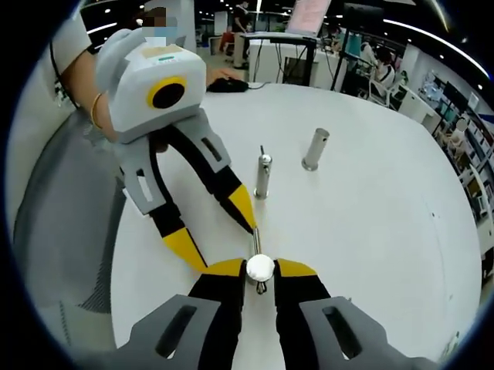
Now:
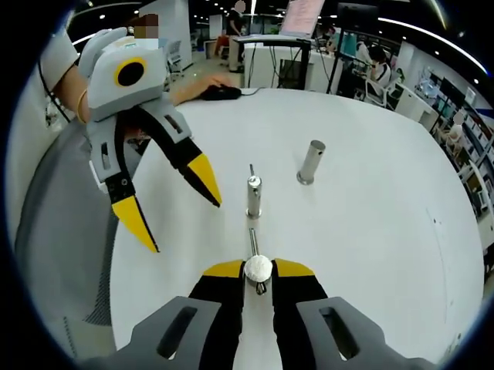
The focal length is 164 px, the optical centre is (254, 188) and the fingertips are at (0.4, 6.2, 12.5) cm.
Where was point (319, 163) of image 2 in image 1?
[323, 149]
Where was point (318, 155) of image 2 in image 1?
[322, 141]
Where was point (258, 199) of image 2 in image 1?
[267, 177]
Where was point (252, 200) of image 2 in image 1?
[261, 178]
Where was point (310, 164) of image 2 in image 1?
[315, 150]
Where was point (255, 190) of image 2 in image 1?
[265, 167]
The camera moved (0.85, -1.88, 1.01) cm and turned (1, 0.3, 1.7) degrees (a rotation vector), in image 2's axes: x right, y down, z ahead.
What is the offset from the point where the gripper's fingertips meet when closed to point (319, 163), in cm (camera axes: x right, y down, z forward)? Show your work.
Same point in image 1: (323, 149)
Lens distortion: too large to triangulate
Estimated depth ≈ 19.4 cm
Right of the camera ≈ 8.2 cm
Down from the camera ≈ -3.3 cm
Offset = (right, down, depth) - fingertips = (8.2, -3.3, 19.4) - (0.4, 6.2, 12.5) = (7.8, -9.5, 6.9) cm
If I closed now, would that point be between the fingertips? no
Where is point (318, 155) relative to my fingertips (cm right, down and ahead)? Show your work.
Same point in image 1: (322, 141)
Lens distortion: too large to triangulate
Estimated depth ≈ 18.0 cm
Right of the camera ≈ 7.5 cm
Down from the camera ≈ -3.9 cm
Offset = (right, down, depth) - fingertips = (7.5, -3.9, 18.0) - (0.4, 6.2, 12.5) = (7.1, -10.1, 5.5) cm
If I closed now, would that point be between the fingertips? no
